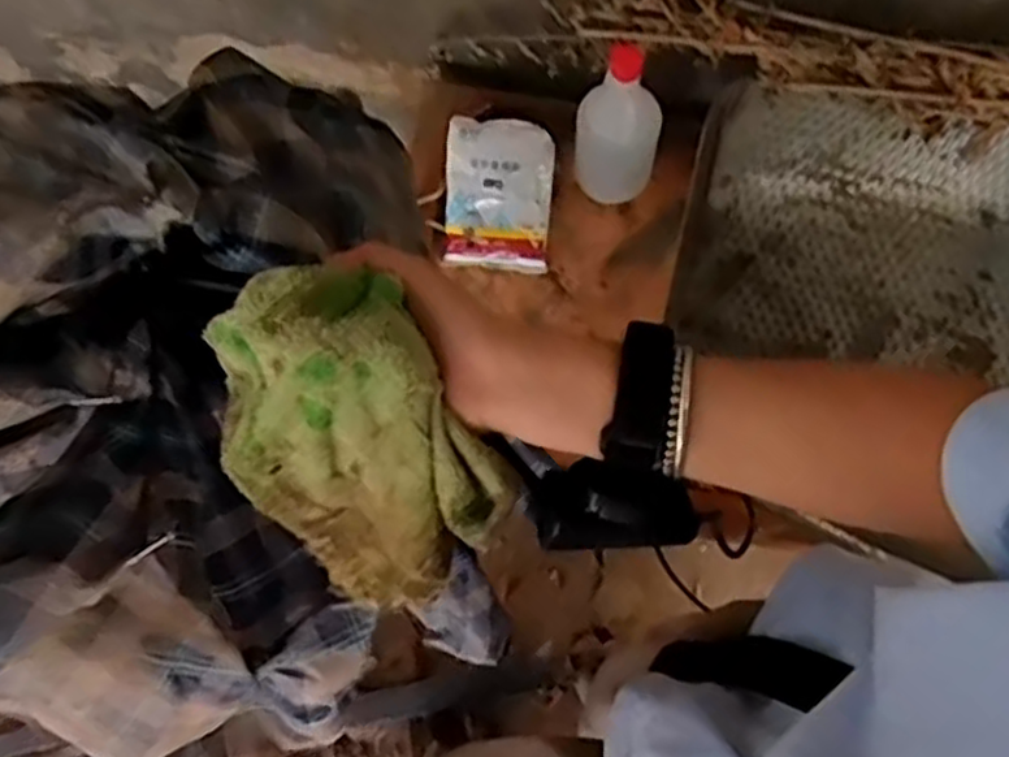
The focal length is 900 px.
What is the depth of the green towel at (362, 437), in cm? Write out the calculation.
Endpoints: (250, 279), (439, 589)
Physical size ≈ 17.7 cm
Size in the image = sqrt((439 - 250)^2 + (589 - 279)^2) = 363 px
Distance = focal length * physical size / size in the image = 900 * 17.7 / 363 = 43.9 cm
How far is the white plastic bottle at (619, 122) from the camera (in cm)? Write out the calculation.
Endpoints: (631, 43), (604, 204)
Physical size ≈ 17.1 cm
Size in the image = sqrt((631 - 604)^2 + (204 - 43)^2) = 163 px
Distance = focal length * physical size / size in the image = 900 * 17.1 / 163 = 94.4 cm
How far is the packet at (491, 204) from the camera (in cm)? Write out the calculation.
Endpoints: (500, 118), (500, 270)
Physical size ≈ 17.0 cm
Size in the image = 270 - 118 = 152 px
Distance = focal length * physical size / size in the image = 900 * 17.0 / 152 = 100.7 cm
